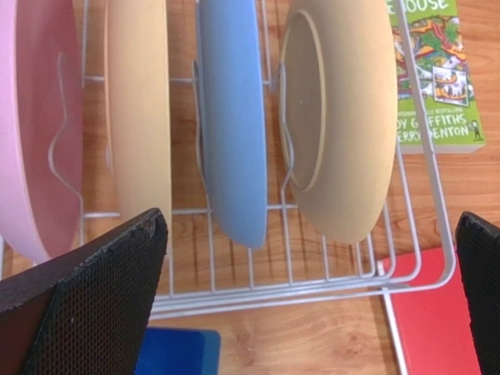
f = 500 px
<question>which is closer to the gripper fingertips, the dish rack at <221, 277> or the pale yellow plate at <337, 48>?</question>
<answer>The pale yellow plate</answer>
<question>Given the blue plate at <228, 71> and the pink plate at <18, 48>, which one is closer to the end-effector's fingertips?</question>
<answer>The blue plate</answer>
